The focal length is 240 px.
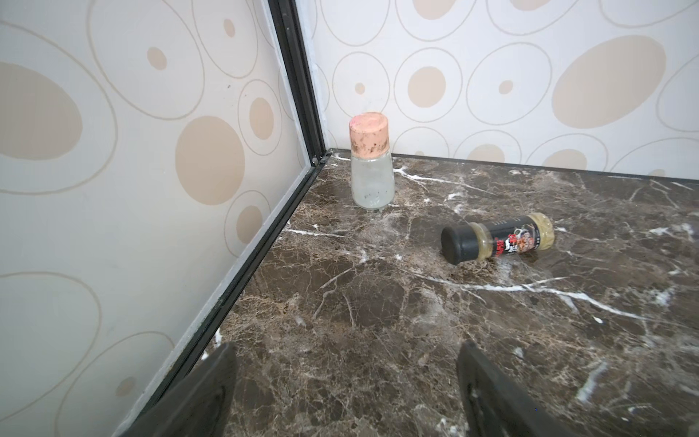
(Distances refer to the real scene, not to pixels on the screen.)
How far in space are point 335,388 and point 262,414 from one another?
6.5cm

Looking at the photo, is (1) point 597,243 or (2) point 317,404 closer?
(2) point 317,404

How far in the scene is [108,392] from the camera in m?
0.244

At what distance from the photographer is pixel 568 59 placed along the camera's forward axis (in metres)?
0.315

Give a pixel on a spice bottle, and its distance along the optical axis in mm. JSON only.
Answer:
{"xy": [495, 242], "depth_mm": 256}

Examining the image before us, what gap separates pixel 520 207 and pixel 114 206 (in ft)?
1.503

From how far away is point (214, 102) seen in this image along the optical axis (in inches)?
12.06

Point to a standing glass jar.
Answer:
(371, 166)

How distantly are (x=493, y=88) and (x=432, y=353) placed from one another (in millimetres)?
355

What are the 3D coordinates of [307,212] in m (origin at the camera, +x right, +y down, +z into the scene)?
(-0.060, -0.008, 0.375)

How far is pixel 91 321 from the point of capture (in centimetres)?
22.4

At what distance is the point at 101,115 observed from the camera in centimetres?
20.9

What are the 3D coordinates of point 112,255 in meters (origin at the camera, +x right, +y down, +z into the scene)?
(-0.222, 0.034, 0.231)

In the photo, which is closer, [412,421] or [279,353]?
[412,421]

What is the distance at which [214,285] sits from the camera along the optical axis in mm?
348

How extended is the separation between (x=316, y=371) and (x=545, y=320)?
22.0cm

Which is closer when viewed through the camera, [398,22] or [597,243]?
[597,243]

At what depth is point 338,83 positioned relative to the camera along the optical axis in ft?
1.424

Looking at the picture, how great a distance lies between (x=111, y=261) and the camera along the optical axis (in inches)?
9.12
